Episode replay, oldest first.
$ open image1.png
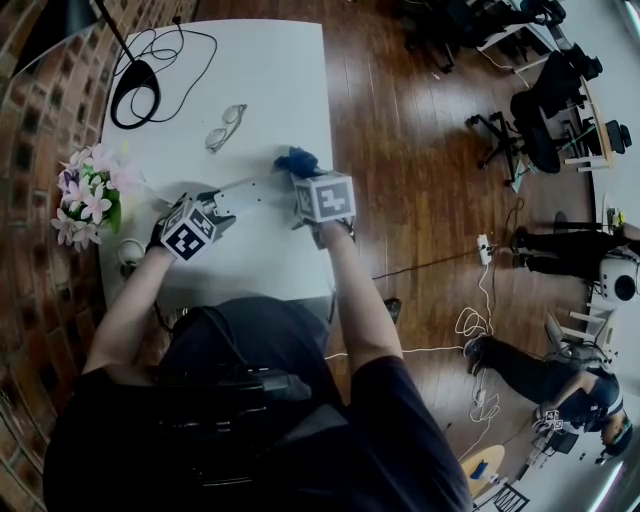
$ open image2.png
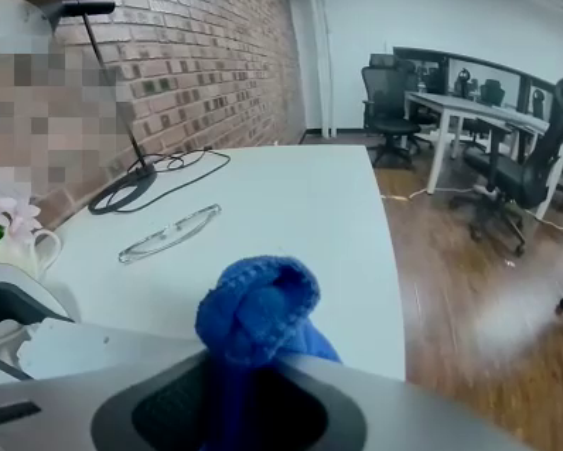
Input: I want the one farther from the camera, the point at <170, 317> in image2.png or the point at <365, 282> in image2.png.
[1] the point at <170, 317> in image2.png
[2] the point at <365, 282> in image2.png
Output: 2
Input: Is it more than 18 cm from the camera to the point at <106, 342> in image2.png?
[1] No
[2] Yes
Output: 1
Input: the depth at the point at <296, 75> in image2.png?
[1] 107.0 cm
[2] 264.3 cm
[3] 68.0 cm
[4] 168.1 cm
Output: 2
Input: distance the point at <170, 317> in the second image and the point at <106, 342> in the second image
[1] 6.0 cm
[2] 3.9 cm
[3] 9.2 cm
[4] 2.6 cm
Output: 1
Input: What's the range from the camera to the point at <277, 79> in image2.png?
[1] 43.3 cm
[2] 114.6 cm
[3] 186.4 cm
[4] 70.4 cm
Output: 3
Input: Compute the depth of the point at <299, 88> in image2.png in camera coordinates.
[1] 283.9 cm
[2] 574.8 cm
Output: 1
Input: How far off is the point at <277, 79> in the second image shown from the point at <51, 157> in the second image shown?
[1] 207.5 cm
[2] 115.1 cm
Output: 1
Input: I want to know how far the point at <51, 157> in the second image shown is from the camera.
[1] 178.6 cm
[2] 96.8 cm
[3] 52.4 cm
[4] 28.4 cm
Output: 4
